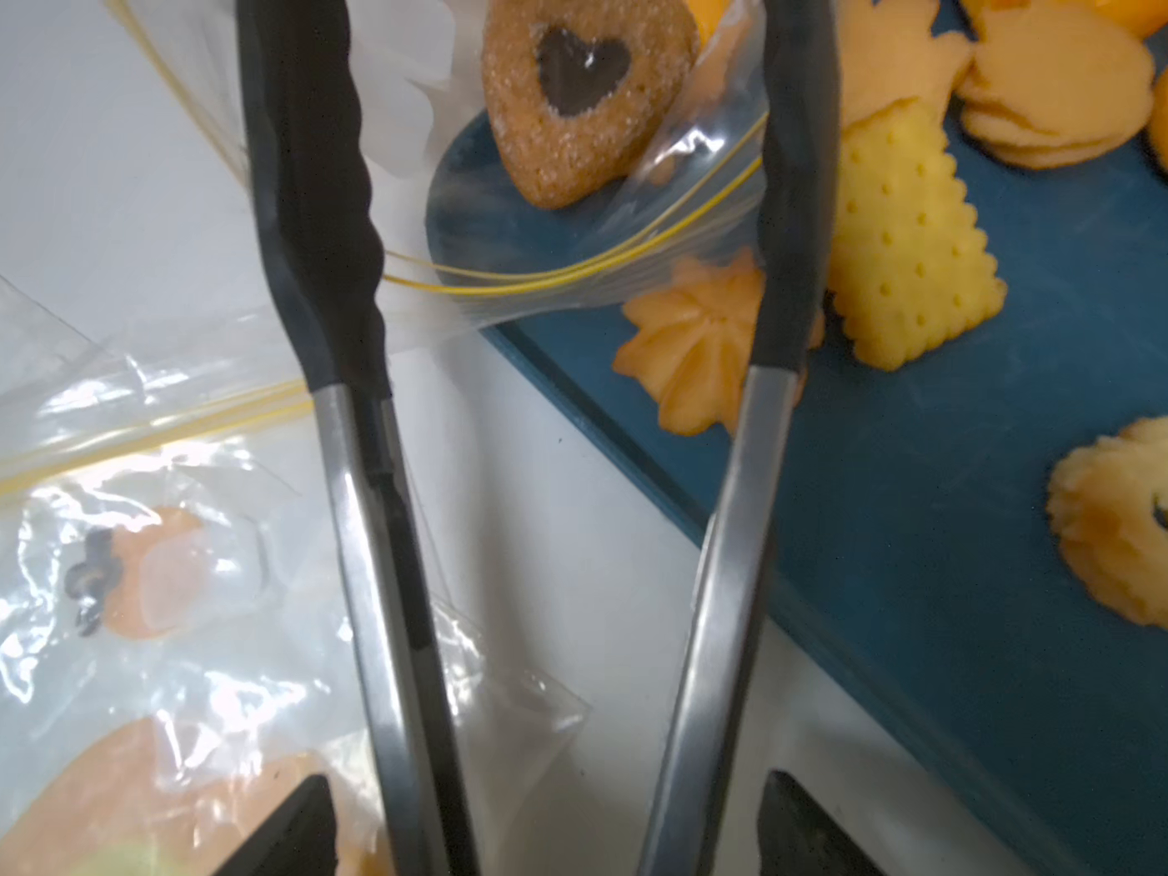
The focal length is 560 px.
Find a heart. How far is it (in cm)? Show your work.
Pixel: (583, 71)
Endpoints: (537, 66), (618, 84)
Apparent size = √((618 − 537)² + (84 − 66)²) = 83 px
Actual size ≈ 1.9 cm
Distance = focal length × actual size ÷ apparent size = 560 × 1.9 ÷ 83 = 12.8 cm
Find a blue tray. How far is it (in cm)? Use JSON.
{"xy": [1133, 748], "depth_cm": 10.8}
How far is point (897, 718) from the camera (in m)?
0.111
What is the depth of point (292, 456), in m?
0.134
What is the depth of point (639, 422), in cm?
12.9
